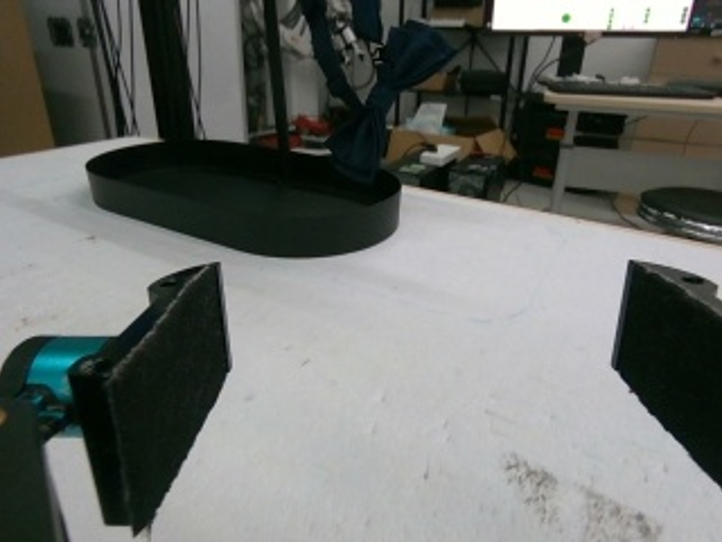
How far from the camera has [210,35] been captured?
8.527 feet

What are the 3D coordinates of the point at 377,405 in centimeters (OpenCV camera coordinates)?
(0.7, 5.5, 20.2)

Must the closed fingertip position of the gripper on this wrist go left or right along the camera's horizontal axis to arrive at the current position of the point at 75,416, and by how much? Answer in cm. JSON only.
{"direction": "left", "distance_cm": 5.0}

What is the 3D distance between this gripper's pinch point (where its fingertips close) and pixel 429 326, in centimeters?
14.9

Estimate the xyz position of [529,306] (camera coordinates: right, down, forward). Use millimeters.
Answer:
(96, 20, 279)

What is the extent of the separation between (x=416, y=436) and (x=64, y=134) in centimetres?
255.4

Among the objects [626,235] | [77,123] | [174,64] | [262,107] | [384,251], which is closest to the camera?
[384,251]

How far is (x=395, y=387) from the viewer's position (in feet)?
0.695

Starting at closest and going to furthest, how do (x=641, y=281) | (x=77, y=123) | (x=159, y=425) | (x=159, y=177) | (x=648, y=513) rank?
1. (x=159, y=425)
2. (x=641, y=281)
3. (x=648, y=513)
4. (x=159, y=177)
5. (x=77, y=123)

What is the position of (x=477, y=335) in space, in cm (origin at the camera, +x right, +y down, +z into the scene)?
(6.0, 3.3, 25.1)

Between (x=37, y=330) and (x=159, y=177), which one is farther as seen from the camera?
(x=159, y=177)

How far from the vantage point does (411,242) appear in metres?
0.358

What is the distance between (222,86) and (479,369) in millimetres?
2865

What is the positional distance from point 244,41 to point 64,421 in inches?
129.81

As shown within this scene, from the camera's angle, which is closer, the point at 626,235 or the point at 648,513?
the point at 648,513

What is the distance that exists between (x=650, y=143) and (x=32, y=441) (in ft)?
8.344

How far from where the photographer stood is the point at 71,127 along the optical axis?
219.8cm

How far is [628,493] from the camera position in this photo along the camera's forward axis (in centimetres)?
16.4

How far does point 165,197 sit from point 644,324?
33.6cm

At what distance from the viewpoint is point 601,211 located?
240.1cm

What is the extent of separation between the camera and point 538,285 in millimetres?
301

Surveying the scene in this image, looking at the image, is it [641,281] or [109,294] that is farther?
[109,294]

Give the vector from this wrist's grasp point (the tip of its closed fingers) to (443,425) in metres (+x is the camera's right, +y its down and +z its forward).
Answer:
(0.022, 0.054, 0.080)

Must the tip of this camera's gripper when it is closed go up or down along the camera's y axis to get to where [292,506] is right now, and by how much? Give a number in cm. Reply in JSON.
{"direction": "down", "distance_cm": 7.0}

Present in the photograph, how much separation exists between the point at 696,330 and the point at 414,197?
38.8 centimetres

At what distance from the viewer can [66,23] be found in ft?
6.519

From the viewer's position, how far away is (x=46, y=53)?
2.096 meters
